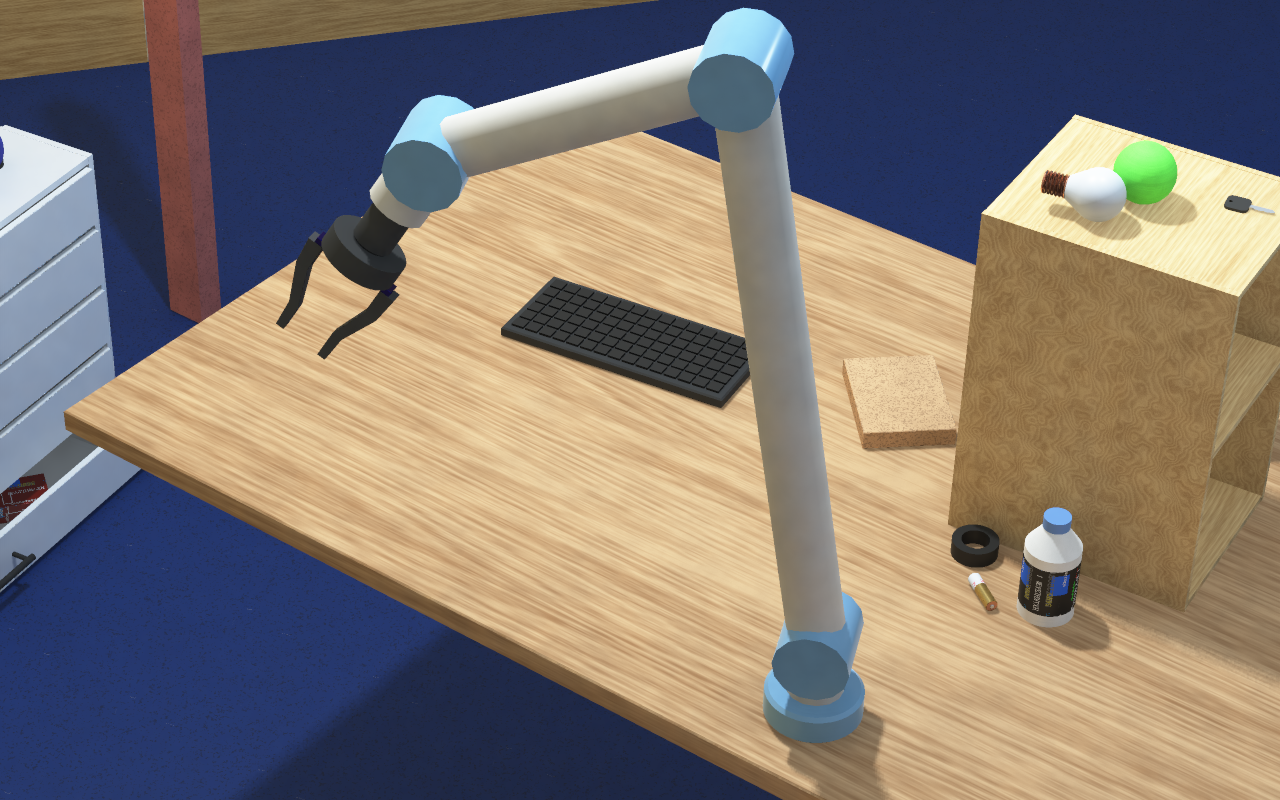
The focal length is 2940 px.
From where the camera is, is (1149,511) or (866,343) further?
(866,343)

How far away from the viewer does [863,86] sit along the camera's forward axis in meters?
5.844

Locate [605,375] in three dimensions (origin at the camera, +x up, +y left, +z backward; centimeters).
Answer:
(2.9, 4.1, -352.9)

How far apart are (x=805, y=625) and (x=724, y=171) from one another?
0.522 metres

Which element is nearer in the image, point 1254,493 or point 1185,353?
point 1185,353

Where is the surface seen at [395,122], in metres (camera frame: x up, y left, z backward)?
(0.537, 0.473, -5.692)

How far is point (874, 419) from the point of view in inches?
135.10

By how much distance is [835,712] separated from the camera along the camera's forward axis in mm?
3006

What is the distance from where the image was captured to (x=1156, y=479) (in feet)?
10.257

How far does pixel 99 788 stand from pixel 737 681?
1432mm

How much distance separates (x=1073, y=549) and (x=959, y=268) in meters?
0.690

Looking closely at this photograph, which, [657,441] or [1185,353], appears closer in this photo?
[1185,353]

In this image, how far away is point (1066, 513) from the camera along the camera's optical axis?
312.8 cm

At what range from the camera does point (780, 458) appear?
111.76 inches

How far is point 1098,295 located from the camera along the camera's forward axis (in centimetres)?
304.3

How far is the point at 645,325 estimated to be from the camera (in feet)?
11.765

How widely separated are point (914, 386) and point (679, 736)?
0.639 metres
